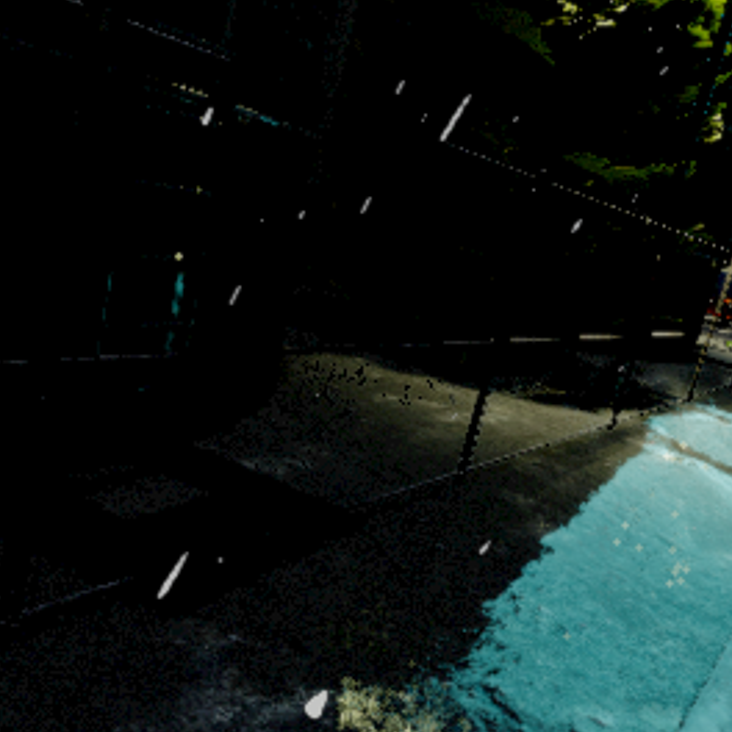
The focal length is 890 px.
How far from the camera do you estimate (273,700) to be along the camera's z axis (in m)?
4.65

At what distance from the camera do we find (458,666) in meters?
5.63

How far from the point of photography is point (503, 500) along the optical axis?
28.9ft

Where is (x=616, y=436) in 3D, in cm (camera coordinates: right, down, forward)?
(378, 111, 1294)

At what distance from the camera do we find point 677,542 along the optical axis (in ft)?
31.4

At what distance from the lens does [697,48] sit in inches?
589

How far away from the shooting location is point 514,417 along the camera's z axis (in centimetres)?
1257

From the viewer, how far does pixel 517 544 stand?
7.91 meters

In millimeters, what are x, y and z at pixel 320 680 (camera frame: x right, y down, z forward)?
(-241, 1801, 4938)

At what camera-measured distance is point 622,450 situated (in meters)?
12.2

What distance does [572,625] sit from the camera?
6.84 meters
